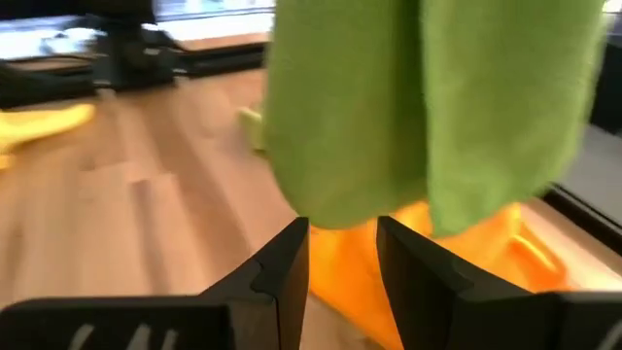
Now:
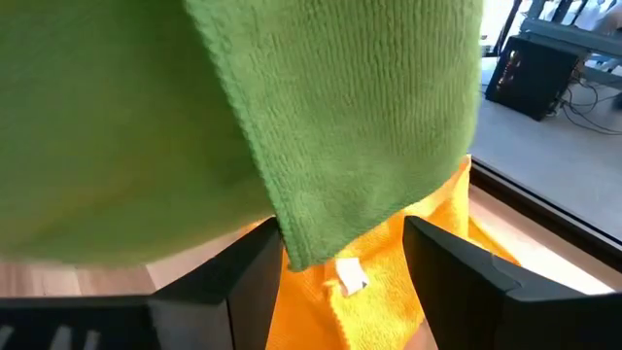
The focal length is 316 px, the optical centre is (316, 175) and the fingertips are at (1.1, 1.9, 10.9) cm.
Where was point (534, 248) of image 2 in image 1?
[582, 256]
